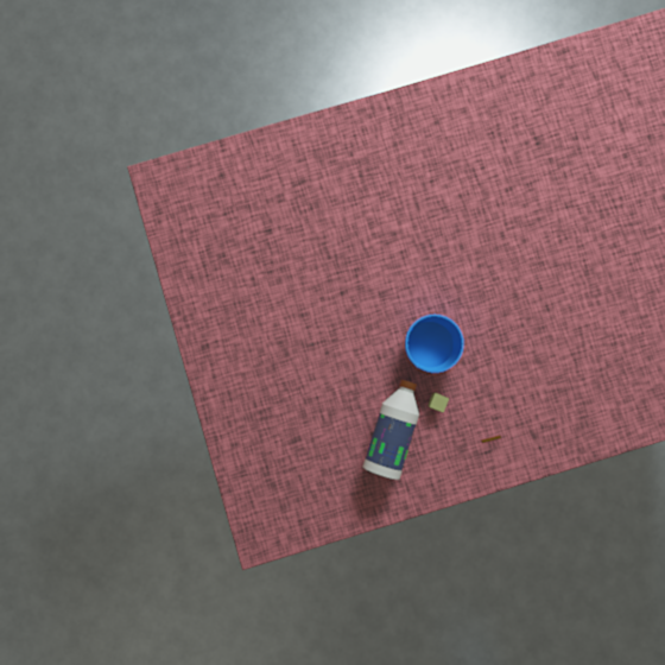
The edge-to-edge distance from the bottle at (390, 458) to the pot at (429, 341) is 28 mm.
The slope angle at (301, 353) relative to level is 0 degrees.
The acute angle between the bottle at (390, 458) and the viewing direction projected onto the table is 19 degrees.
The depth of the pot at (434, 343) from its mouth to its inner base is 54 mm.
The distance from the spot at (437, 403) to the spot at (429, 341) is 116 mm.
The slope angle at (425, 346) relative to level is 0 degrees.
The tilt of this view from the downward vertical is 4 degrees.
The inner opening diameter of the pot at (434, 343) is 97 mm.
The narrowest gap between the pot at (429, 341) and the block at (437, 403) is 39 mm.
